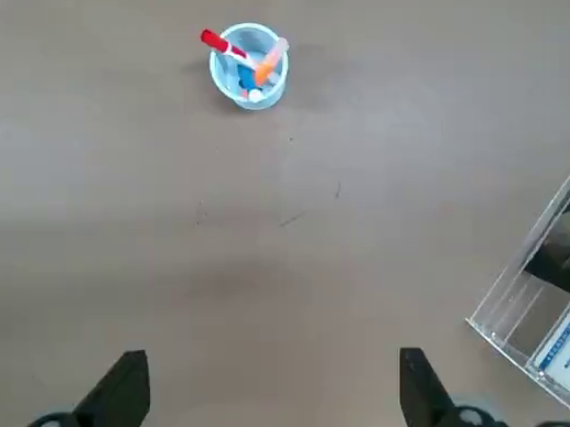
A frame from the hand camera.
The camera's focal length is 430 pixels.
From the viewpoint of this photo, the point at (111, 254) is 0.625 m away.
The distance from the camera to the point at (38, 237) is 0.628 m.
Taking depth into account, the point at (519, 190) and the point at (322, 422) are 0.443 m apart.
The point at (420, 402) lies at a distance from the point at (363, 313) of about 0.526 m.
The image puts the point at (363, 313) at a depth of 0.618 m.
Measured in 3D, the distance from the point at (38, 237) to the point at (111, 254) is 0.110 m.
